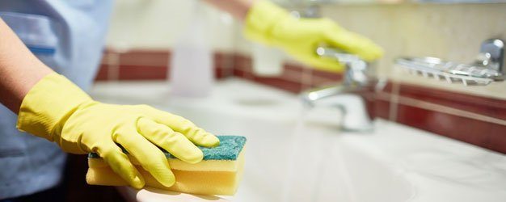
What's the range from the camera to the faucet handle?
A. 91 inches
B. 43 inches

B. 43 inches

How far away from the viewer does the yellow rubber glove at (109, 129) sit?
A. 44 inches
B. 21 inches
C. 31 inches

C. 31 inches

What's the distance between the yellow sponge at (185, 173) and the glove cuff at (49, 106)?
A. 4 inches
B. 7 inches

B. 7 inches

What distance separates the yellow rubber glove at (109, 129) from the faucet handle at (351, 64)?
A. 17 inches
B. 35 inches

A. 17 inches

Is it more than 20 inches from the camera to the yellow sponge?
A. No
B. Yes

B. Yes

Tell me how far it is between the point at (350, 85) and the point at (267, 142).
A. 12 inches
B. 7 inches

B. 7 inches

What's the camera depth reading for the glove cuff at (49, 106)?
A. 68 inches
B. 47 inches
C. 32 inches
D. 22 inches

C. 32 inches

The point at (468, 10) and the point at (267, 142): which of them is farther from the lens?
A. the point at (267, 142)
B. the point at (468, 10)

A. the point at (267, 142)

